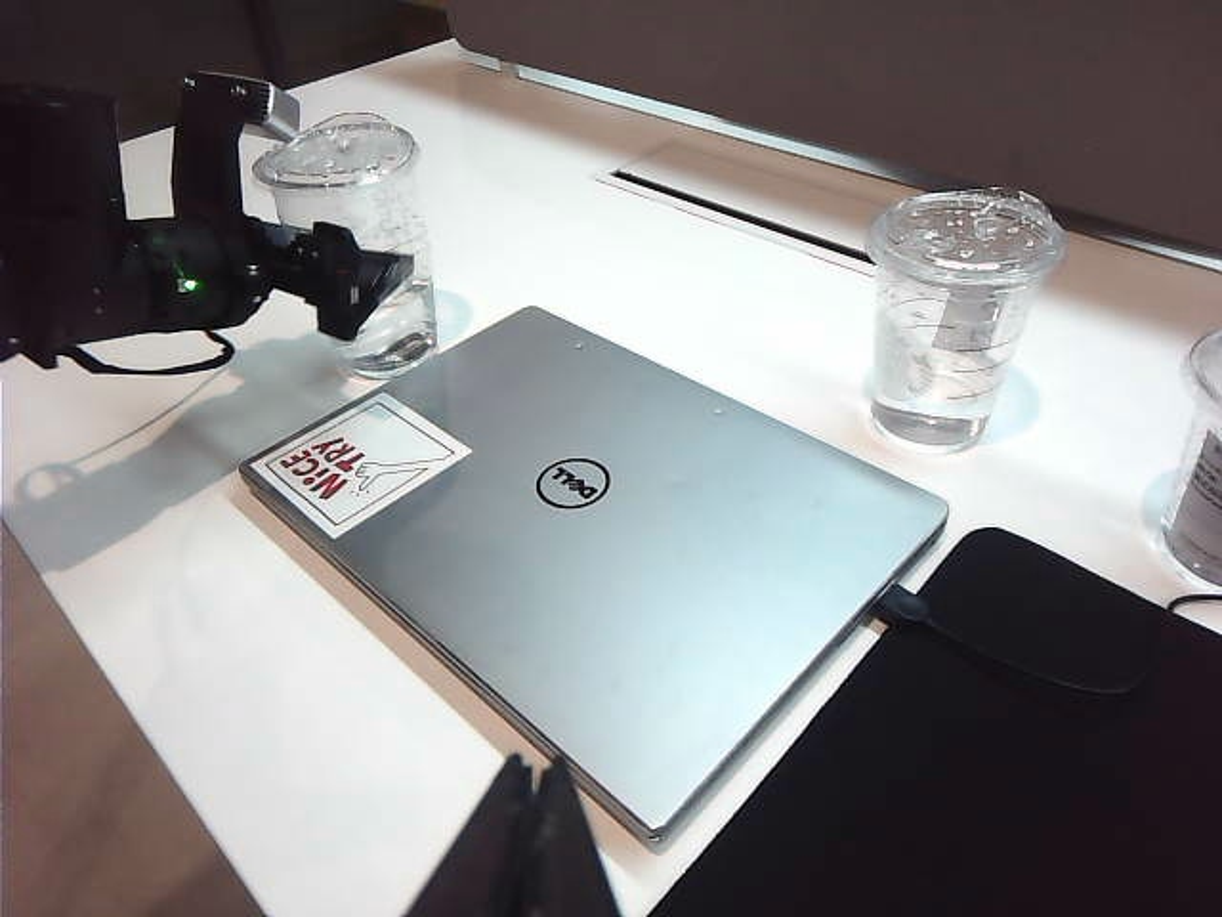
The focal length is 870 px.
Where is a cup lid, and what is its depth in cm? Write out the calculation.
Pixel: (358, 148)
Endpoints: (257, 163), (413, 140)
Size in the image = √((413 - 257)² + (163 - 140)²) = 158 px
Physical size ≈ 9.1 cm
Distance from the camera = focal length × physical size / size in the image = 870 × 9.1 / 158 = 50.1 cm
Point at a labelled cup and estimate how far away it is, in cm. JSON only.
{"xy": [1194, 511], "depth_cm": 40.5}
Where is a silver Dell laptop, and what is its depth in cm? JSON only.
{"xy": [634, 558], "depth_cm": 42.5}
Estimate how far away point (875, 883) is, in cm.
31.3
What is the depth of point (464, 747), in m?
0.37
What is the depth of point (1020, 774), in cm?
34.4
